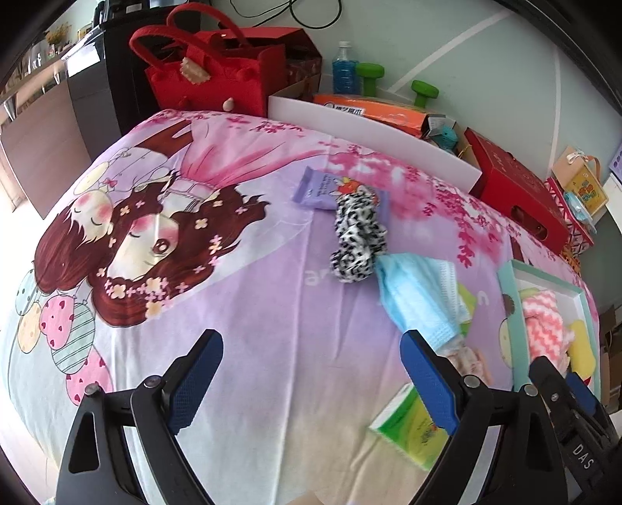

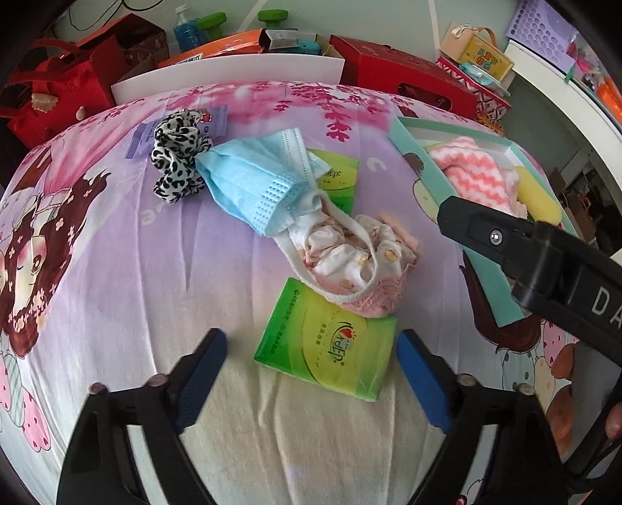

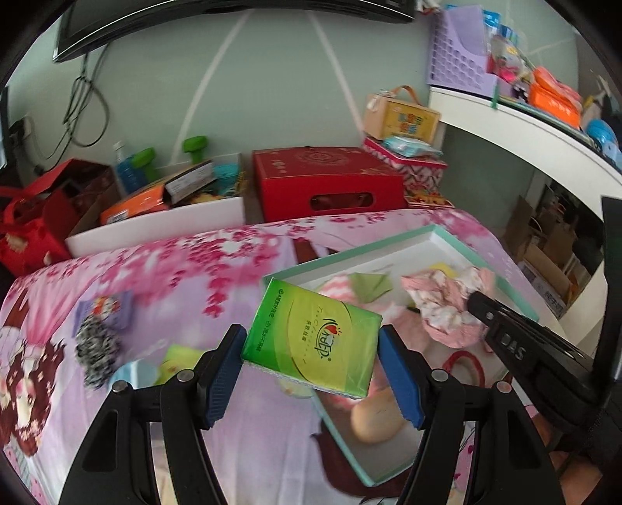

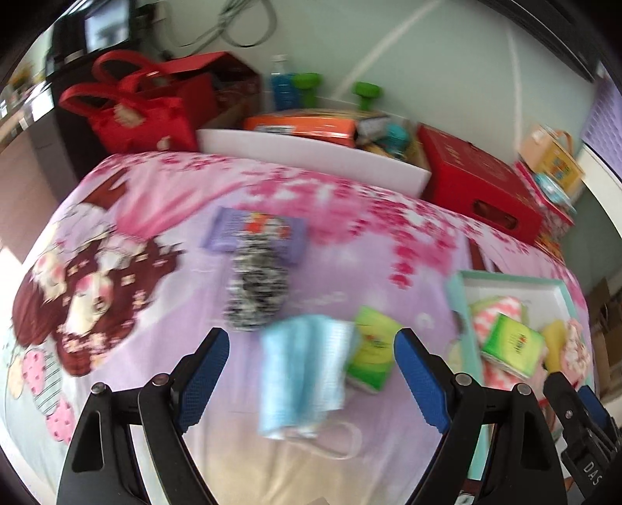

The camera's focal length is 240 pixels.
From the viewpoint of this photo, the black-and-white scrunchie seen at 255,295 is 171 millimeters away.
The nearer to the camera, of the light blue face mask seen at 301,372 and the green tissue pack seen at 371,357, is the light blue face mask.
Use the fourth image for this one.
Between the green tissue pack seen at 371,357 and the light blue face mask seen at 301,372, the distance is 59 millimeters.
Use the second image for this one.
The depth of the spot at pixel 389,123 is 250 millimeters.
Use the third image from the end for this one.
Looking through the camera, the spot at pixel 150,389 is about 61 millimeters away.
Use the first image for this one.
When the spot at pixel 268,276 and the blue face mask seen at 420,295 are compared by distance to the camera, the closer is the blue face mask seen at 420,295.
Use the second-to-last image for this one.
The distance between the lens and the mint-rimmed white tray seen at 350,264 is 308 millimeters.
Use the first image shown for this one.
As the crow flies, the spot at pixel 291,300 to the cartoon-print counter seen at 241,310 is 41 millimeters.
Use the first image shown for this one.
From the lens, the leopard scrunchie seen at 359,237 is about 172 millimeters away.
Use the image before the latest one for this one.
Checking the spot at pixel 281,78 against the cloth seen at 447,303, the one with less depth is the cloth seen at 447,303.
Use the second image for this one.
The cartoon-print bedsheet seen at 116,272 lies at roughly 124 millimeters from the camera.
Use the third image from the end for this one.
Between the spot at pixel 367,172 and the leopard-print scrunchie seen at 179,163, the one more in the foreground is the leopard-print scrunchie seen at 179,163.
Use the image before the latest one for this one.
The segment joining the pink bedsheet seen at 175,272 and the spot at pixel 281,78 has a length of 563 millimeters.
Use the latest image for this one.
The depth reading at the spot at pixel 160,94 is 275 millimeters.
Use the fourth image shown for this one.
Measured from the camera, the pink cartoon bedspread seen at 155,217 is 260 millimeters away.
